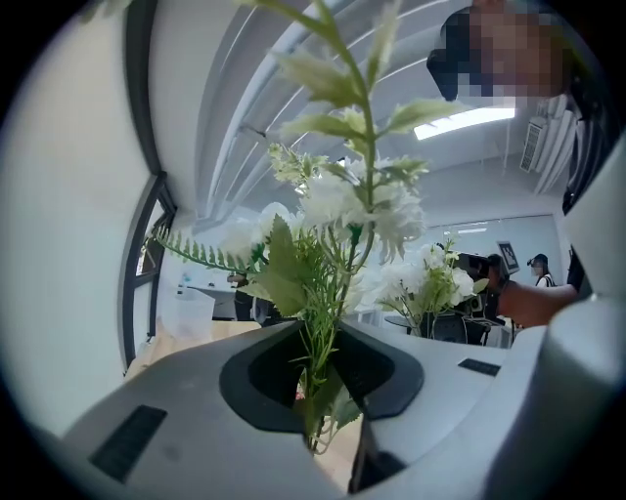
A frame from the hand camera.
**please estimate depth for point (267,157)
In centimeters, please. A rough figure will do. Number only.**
96

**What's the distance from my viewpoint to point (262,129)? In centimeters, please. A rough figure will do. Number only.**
70

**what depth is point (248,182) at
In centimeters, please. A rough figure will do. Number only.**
126

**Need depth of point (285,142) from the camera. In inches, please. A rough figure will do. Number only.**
31

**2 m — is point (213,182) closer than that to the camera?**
Yes

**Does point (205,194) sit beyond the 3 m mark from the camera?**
No

